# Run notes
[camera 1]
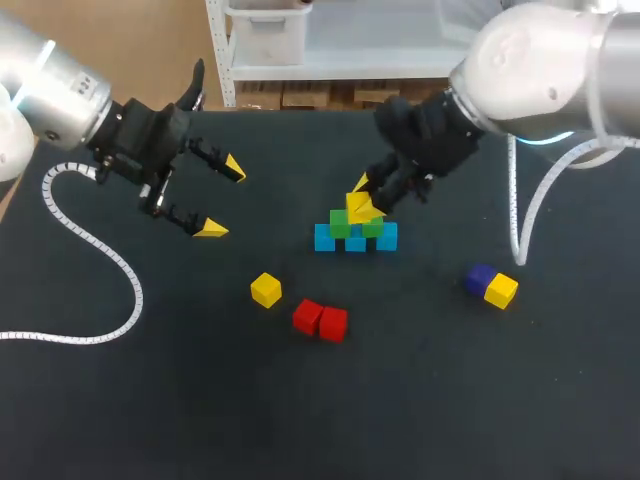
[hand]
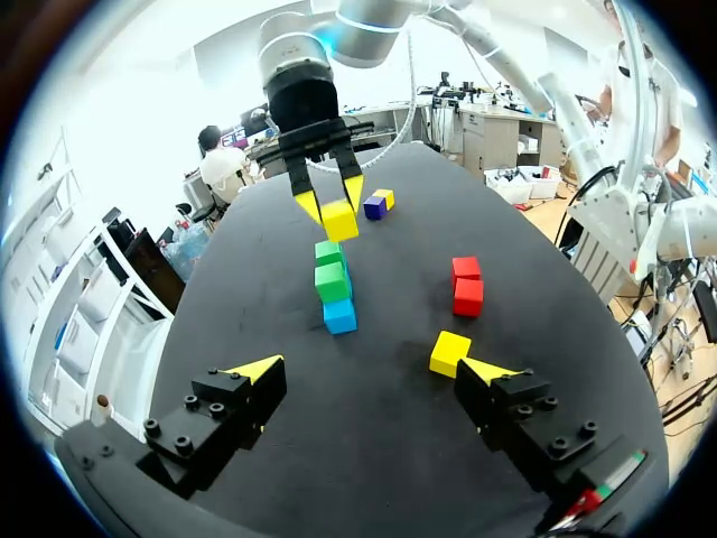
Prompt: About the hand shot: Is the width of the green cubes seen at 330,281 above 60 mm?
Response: No

